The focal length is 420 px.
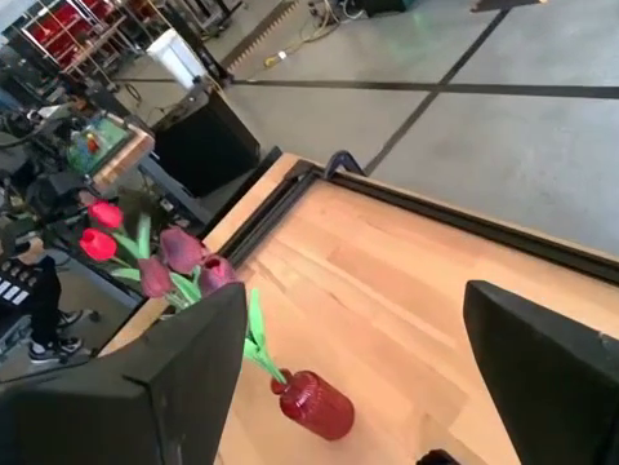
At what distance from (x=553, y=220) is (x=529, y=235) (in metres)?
1.07

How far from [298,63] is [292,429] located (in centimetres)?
367.1

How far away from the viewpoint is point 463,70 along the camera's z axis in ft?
7.54

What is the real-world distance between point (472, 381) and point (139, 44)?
5.82 m

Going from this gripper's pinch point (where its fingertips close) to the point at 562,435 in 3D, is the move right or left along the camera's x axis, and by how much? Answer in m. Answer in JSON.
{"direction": "right", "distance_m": 0.032}

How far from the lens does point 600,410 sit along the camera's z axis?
6.2cm

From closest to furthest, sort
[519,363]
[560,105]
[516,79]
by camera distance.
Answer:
[519,363]
[560,105]
[516,79]

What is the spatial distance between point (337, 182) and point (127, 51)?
5348 mm

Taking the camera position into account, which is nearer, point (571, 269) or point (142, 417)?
point (142, 417)

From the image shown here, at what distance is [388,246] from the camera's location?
2.235 feet

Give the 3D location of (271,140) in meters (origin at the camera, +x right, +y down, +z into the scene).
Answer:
(-0.285, -0.693, 3.123)

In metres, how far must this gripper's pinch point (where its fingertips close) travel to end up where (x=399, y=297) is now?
0.52

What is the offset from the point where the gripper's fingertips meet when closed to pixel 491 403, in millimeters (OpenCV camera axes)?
(190, 171, 346)

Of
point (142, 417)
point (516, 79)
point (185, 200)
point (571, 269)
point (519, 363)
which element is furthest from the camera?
point (185, 200)

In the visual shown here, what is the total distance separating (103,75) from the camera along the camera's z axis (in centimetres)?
511.3

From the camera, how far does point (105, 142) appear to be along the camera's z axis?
2163mm

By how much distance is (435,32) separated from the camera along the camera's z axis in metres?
2.72

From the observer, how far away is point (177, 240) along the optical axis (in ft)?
1.27

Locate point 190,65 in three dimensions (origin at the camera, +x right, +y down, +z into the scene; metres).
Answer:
(-1.305, -1.828, 4.531)

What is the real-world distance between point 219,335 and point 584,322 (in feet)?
1.62

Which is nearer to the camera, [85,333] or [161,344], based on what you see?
[161,344]

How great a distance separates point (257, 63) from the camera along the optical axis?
4388 millimetres

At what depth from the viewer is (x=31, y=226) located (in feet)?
2.03

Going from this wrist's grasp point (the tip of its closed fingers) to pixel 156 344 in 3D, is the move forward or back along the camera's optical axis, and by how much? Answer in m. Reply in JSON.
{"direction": "back", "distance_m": 0.039}

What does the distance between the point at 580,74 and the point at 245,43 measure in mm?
4011

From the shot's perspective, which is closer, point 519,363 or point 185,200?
point 519,363

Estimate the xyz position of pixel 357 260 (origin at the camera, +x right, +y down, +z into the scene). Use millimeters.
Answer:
(81, 46, 702)
